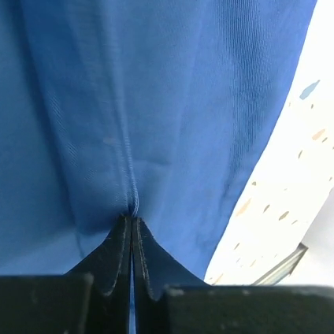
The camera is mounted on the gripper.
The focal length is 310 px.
(1) Is the separation between the cloth at pixel <34, 112> and the tool tip below 5 cm?
A: No
B: Yes
Solution: A
